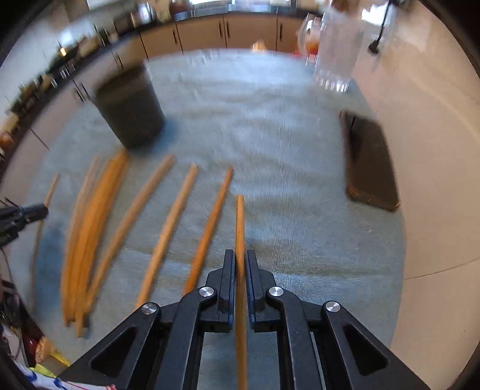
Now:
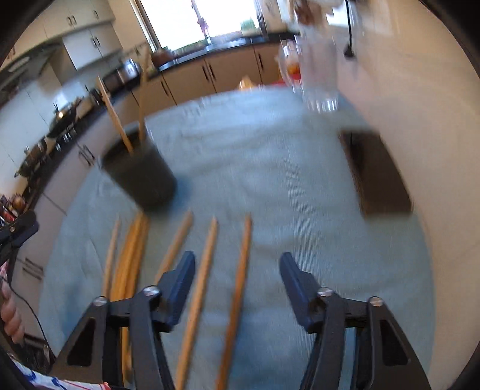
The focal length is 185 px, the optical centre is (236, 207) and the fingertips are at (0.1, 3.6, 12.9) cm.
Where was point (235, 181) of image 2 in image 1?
[225, 132]
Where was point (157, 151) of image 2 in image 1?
[152, 89]
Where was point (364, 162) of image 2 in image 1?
[360, 151]
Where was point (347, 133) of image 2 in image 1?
[350, 116]
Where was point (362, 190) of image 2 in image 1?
[352, 177]
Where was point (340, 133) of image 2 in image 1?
[342, 113]
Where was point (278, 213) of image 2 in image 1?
[262, 172]
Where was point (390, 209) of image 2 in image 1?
[375, 202]
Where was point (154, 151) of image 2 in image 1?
[149, 89]
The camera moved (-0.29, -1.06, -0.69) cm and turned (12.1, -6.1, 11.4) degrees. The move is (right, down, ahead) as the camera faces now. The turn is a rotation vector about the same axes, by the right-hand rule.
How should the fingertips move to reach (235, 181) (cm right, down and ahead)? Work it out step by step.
Match in image 1: (225, 132)
Lens distortion: small
Without the rotation = (225, 132) rotated by (-12.1, 6.1, -11.4) degrees = (235, 176)
Parallax in y = 176 - 181 = -5 px, too small to triangulate
Estimated depth ~ 24.6 cm
Right of the camera = (x - centre x) * depth / focal length = (235 - 236) * 24.6 / 185 = -0.1 cm
Down from the camera = (y - centre y) * depth / focal length = (181 - 207) * 24.6 / 185 = -3.5 cm
Offset = (right, down, depth) - fingertips = (-0.1, -3.5, 24.6) - (0.1, 3.6, 12.9) = (-0.2, -7.1, 11.7) cm
Between the fingers? no
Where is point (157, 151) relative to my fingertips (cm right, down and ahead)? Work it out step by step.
Match in image 1: (152, 89)
Lens distortion: too large to triangulate
Estimated depth ~ 21.7 cm
Right of the camera ~ -10.3 cm
Down from the camera ~ -7.2 cm
Offset = (right, down, depth) - fingertips = (-10.3, -7.2, 21.7) - (0.1, 3.6, 12.9) = (-10.4, -10.8, 8.8) cm
Between the fingers? no
